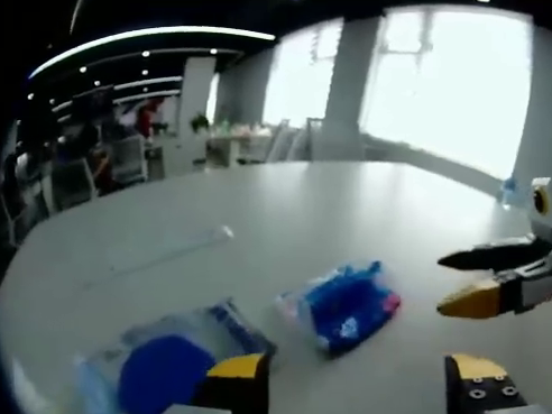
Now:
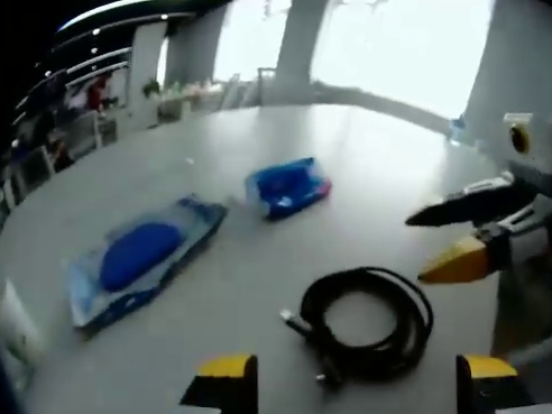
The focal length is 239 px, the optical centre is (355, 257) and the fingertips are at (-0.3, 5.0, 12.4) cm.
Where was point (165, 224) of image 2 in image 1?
[195, 346]
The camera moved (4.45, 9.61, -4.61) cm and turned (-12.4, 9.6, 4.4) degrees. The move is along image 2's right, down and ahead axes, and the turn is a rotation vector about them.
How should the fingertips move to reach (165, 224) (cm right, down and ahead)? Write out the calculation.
Same point in image 1: (195, 346)
Lens distortion: too large to triangulate
Estimated depth ≈ 20.9 cm
Right of the camera ≈ -21.9 cm
Down from the camera ≈ -3.7 cm
From the fingertips = (right, down, depth) − fingertips = (-21.9, -3.7, 20.9) − (-0.3, 5.0, 12.4) = (-21.6, -8.7, 8.5) cm
Is that point where the fingertips would close? no
